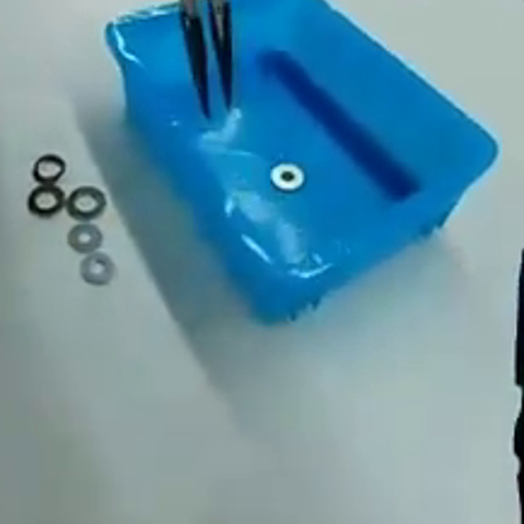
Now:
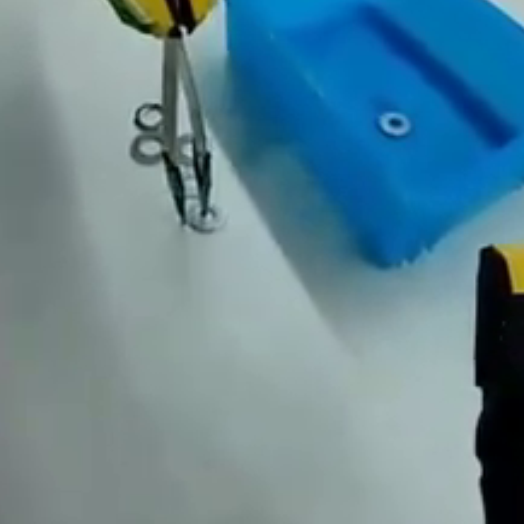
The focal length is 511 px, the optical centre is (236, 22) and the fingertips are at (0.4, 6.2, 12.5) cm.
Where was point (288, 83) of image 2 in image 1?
[178, 138]
